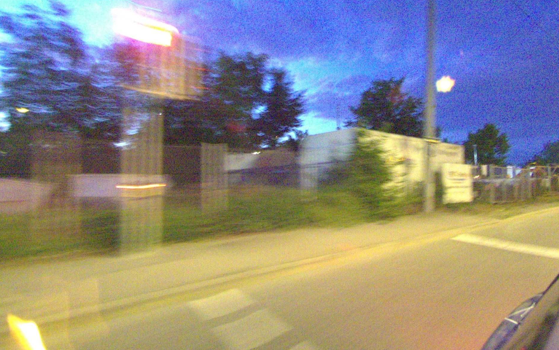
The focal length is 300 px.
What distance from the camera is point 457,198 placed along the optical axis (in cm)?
1228

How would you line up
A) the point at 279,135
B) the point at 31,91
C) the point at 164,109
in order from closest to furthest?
the point at 31,91 → the point at 164,109 → the point at 279,135

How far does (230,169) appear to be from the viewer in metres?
17.0

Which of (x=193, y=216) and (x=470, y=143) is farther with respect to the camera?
(x=470, y=143)

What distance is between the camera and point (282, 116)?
19.7m

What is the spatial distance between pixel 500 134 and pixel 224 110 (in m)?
44.4

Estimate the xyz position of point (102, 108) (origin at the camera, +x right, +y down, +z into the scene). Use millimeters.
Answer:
(-8317, -3020, 13762)

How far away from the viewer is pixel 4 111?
10.9m

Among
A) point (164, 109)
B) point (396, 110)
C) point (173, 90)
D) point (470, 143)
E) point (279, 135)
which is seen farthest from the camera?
point (470, 143)

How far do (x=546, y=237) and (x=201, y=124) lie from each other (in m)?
13.8

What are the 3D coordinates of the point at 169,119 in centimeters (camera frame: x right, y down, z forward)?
(-560, -272, 1502)

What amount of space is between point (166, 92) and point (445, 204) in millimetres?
11183

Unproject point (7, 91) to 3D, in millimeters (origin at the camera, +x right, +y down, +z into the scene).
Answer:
(-11163, -3284, 12011)

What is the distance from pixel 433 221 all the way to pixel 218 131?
34.8 ft

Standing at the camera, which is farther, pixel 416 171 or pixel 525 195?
pixel 525 195

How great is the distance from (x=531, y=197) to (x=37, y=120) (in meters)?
24.4

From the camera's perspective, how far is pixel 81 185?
11237mm

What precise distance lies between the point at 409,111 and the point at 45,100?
26765mm

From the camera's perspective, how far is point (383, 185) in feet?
30.3

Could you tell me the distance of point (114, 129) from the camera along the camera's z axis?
49.3ft

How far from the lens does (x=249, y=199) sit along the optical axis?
664cm

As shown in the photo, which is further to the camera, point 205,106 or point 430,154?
point 205,106

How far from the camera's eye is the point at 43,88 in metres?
12.4
